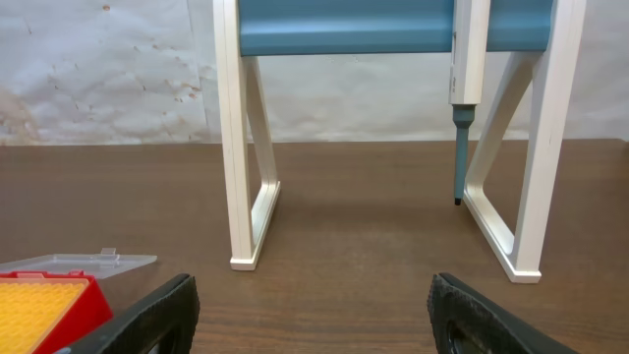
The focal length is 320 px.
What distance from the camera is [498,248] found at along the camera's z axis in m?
0.34

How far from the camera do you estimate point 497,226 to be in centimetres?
37.3

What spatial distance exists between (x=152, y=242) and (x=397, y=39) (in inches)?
13.83

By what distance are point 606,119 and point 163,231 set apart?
776 millimetres

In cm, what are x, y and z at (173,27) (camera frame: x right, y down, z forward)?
(-24.0, -26.3, 55.4)

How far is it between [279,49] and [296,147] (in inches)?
13.27

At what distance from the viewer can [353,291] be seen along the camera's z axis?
1.040 ft

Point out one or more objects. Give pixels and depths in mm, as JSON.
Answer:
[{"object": "pipette", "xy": [462, 108], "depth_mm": 261}, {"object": "tip box", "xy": [44, 301], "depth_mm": 248}]

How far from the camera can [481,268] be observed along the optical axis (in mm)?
336

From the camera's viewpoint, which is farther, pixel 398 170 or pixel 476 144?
pixel 476 144

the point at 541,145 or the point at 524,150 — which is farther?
the point at 524,150

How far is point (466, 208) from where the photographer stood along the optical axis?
1.401ft

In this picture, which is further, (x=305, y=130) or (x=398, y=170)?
(x=305, y=130)

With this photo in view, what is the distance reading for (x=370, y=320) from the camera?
289 mm

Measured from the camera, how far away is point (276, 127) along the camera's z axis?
0.63 metres

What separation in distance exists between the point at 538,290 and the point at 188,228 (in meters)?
0.39

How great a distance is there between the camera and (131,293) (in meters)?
0.32

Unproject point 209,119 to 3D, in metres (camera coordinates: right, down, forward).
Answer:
(-0.199, -0.116, 0.625)
